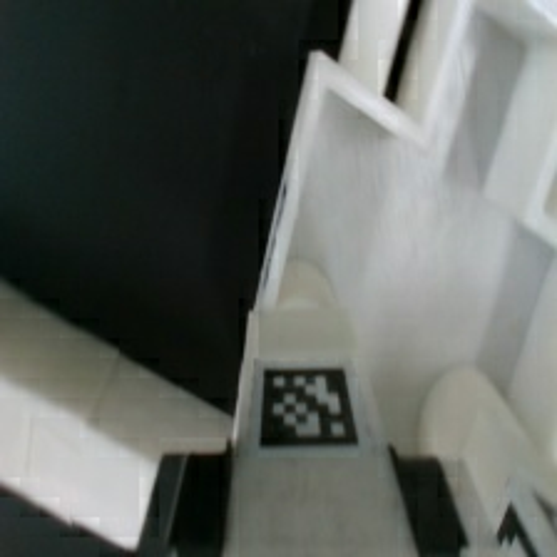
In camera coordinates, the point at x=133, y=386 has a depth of 14.6 cm.
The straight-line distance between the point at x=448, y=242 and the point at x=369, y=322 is 3.4 cm.
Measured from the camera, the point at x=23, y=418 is 12.5 cm away.
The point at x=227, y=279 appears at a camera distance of 15.0 cm.
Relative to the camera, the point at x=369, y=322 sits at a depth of 15.0 cm.
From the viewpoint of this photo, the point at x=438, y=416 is 13.4 cm away.
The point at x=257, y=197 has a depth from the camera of 14.5 cm.
